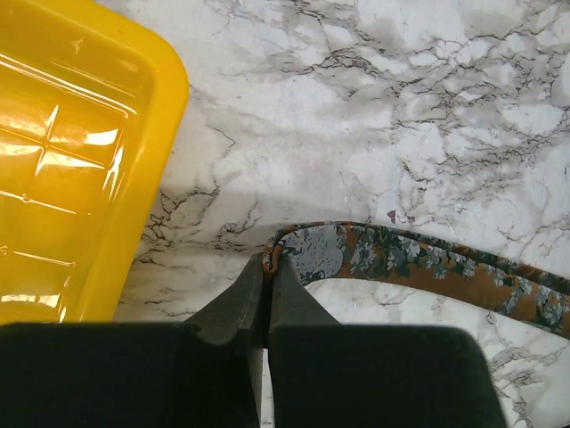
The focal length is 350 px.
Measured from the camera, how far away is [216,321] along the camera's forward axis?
0.079 metres

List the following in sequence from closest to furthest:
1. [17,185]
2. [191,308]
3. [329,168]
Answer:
[17,185]
[191,308]
[329,168]

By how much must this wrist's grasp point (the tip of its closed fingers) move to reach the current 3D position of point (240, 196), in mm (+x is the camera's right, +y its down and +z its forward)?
(-20, -31, 48)

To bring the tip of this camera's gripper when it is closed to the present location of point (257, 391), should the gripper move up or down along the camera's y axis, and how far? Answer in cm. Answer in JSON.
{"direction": "down", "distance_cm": 3.0}

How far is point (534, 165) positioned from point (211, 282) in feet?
0.923

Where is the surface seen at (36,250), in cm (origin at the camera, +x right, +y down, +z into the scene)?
(-11.7, 1.5, 16.0)

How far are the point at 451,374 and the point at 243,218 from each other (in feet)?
0.568

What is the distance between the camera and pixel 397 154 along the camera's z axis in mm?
236

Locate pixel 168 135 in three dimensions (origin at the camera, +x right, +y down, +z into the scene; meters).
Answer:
(-0.042, -0.029, 0.122)

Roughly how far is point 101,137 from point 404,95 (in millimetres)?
187

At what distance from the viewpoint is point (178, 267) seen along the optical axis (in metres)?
0.187

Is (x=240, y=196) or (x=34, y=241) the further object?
(x=240, y=196)

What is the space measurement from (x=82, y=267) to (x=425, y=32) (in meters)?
0.255

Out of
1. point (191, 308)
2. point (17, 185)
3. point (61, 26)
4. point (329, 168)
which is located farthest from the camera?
point (329, 168)

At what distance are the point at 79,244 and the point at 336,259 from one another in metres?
0.135

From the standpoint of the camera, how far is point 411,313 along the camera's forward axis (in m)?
0.253

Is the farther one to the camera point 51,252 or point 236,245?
point 236,245

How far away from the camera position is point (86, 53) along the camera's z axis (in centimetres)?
12.3

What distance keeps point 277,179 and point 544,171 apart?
9.69 inches

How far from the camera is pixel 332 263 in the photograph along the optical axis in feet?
0.675

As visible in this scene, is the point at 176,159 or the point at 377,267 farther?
the point at 377,267

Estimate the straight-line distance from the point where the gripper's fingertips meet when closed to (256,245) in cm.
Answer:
5.5

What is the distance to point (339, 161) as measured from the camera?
220 mm

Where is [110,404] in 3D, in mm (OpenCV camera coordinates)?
(-15, 16, 30)

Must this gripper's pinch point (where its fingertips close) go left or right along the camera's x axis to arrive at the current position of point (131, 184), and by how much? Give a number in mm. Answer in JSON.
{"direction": "left", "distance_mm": 47}

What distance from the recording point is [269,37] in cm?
19.6

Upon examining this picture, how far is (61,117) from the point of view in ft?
0.520
